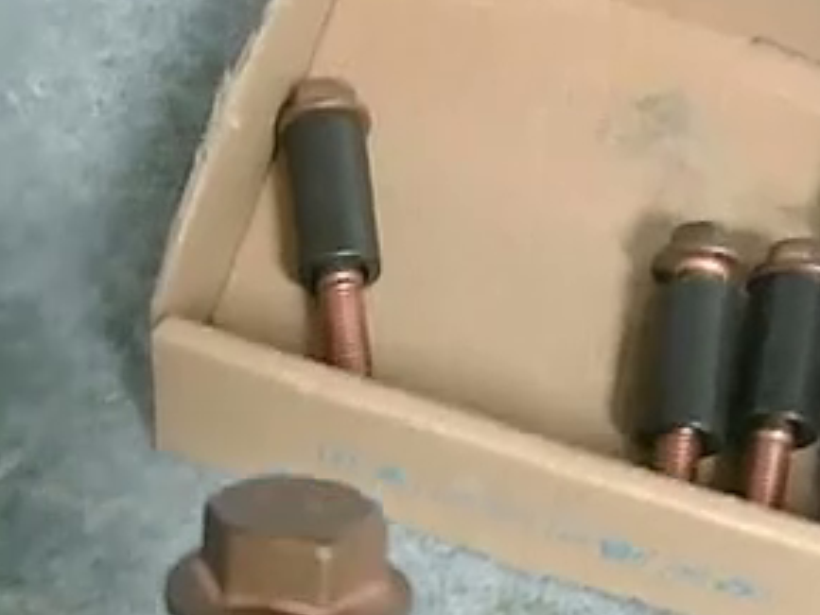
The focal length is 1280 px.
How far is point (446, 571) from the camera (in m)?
0.257
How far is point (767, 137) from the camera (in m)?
0.302
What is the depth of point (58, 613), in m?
0.244
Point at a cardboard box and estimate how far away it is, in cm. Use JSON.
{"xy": [614, 18], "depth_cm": 30.9}
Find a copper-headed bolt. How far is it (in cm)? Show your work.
Location: (324, 123)
Edges: (295, 229), (374, 222)
Size in pixels = √((374 − 295)² + (229 − 222)²) = 79 px
True size ≈ 1.6 cm
Distance from the camera = focal length × true size / size in pixels = 1280 × 1.6 / 79 = 25.9 cm
